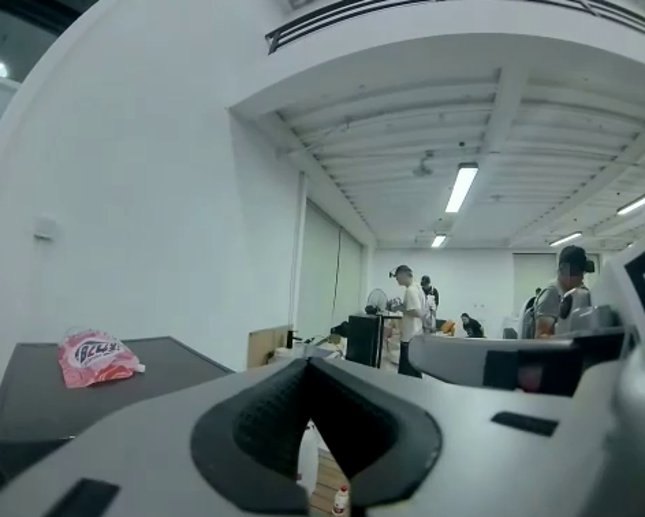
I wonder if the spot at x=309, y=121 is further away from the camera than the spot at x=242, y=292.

yes

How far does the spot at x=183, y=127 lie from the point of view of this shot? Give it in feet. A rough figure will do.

approx. 3 feet

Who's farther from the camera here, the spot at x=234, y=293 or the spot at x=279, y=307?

the spot at x=279, y=307

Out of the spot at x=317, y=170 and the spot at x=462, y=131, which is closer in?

the spot at x=462, y=131

